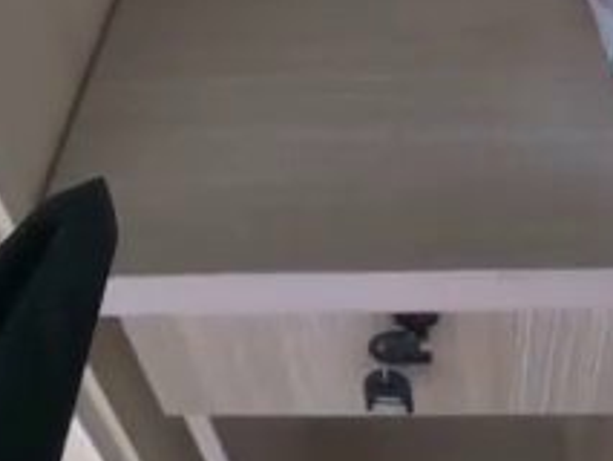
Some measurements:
**Question:** Find the distance between the worktop at column 312, row 84 and the camera.
**Answer:** roughly 488 millimeters

**Question:** What's the camera's distance to pixel column 611, row 306?
**Answer:** roughly 407 millimeters

**Question:** Pixel column 188, row 407 is how far from the camera?
**Answer:** roughly 527 millimeters

**Question:** Find the depth of pixel column 464, row 76.
**Answer:** roughly 479 millimeters

**Question:** So how far away from us is pixel column 461, row 174 in this picture?
**Answer:** roughly 438 millimeters

